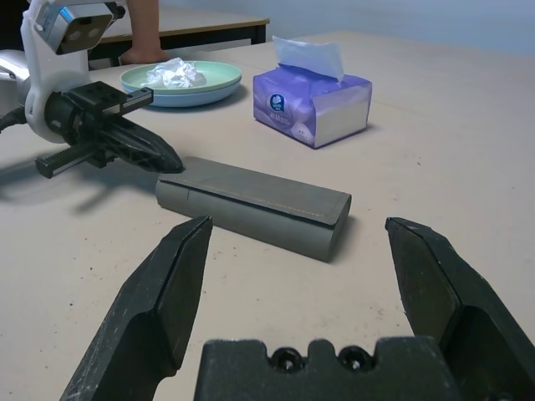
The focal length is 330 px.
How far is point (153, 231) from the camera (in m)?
0.250
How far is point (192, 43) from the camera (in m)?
1.291
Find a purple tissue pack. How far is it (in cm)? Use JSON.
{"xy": [313, 106], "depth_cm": 35.4}
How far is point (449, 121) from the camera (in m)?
0.457
